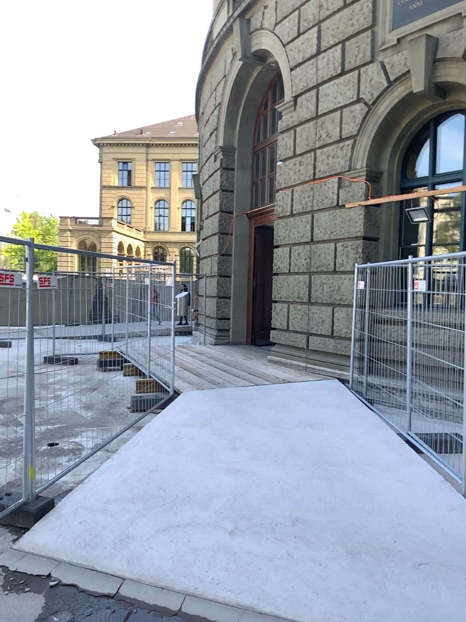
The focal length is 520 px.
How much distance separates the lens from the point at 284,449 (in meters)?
4.77

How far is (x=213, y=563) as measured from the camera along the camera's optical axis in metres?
3.04

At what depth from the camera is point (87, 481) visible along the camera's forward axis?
4.09 m

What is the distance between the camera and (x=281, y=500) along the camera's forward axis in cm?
380

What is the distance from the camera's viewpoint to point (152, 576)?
2.93 metres

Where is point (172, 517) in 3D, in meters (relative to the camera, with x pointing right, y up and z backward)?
(-0.41, -1.46, -3.54)

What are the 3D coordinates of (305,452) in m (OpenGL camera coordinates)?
(0.67, -1.35, -4.72)

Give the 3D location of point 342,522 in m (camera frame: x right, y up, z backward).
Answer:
(0.75, -1.47, -3.49)

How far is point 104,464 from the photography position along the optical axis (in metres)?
4.43

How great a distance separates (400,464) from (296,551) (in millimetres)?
1746

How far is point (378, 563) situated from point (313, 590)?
479 mm

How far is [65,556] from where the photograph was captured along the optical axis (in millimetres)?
3053

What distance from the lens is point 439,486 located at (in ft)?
13.5

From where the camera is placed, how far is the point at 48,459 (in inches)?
183
